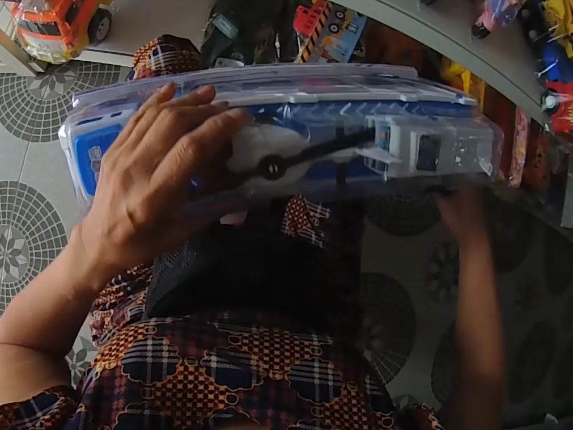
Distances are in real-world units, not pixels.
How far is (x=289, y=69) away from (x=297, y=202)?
17.3 cm

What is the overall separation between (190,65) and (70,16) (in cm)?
33.4

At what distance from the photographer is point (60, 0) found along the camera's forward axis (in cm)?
43.3

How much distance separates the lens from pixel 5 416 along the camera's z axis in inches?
5.71

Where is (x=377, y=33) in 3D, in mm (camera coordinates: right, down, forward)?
(235, -428, 737)

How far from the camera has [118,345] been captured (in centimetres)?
22.7

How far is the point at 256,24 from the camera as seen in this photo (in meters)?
0.636

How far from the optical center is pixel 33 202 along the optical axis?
0.687m

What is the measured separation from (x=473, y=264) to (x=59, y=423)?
44.5 centimetres

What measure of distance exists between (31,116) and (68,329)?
0.709 m

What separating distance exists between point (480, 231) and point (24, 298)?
1.621 ft

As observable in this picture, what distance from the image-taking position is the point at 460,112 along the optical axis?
12.05 inches

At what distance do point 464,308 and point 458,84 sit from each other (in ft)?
1.794

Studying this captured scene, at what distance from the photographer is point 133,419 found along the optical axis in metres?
0.174

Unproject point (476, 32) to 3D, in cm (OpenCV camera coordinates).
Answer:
(32.6, -29.6, 45.3)

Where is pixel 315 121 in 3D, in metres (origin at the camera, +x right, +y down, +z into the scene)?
(0.025, -0.076, 0.278)

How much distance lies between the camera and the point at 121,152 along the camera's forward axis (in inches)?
7.74

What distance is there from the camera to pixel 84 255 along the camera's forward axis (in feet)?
0.729
